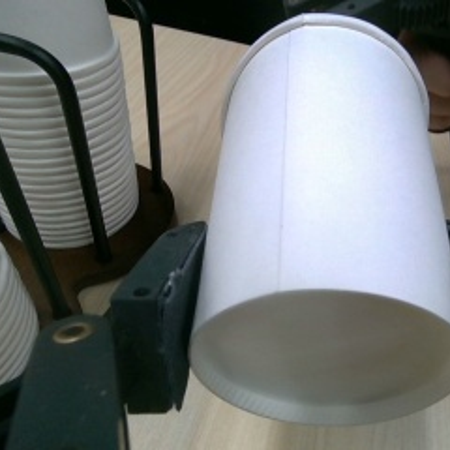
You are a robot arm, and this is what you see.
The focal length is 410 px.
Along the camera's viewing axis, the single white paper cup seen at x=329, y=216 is 7 centimeters out.
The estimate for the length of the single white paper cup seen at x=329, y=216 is 10 centimeters.
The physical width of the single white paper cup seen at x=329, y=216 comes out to 5 centimeters.
